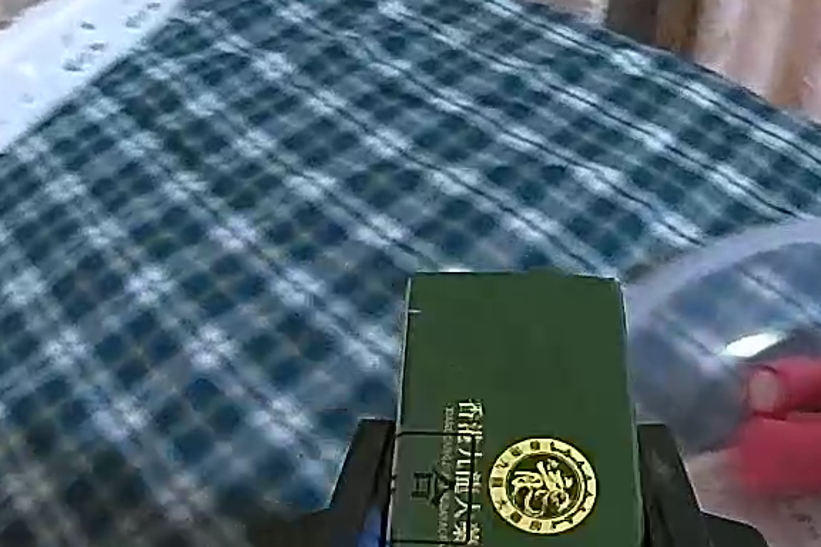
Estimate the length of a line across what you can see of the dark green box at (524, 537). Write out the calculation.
Real span ~ 2.9 cm
Edges: (388, 537), (642, 537)
Apparent span = 642 - 388 = 254 px
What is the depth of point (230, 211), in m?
0.322
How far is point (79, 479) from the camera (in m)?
0.235
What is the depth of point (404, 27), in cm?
41.9
